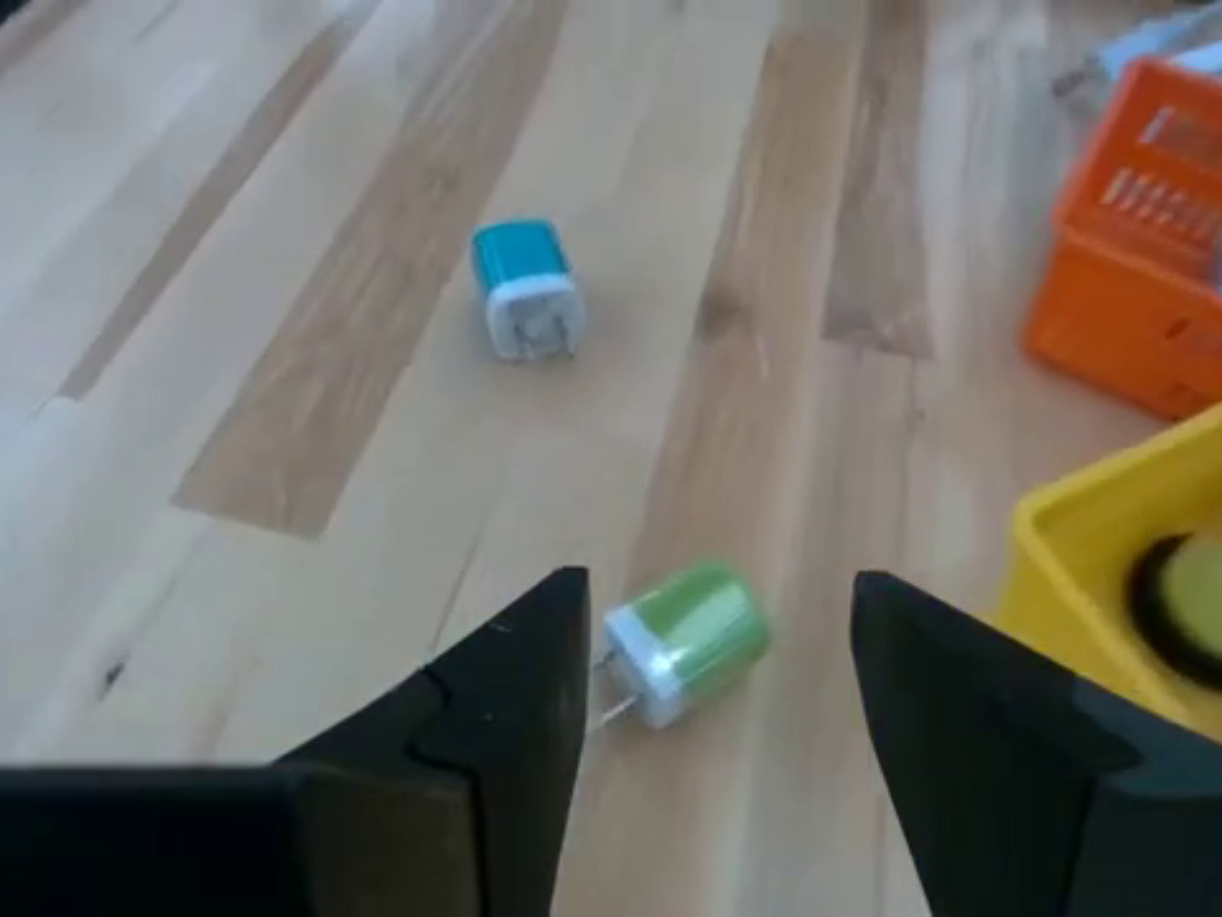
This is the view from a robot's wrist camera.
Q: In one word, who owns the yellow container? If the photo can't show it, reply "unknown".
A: Unknown
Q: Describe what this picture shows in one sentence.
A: A black gripper is over a wooden surface with a green and white plug and a teal and white plug on it, and orange and yellow containers at the right.
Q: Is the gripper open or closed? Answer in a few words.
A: It is open.
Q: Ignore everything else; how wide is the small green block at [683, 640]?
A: approx. 3.9 centimeters
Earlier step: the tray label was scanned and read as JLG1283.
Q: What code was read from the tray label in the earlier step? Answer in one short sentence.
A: The tray label was read as JLG1283.
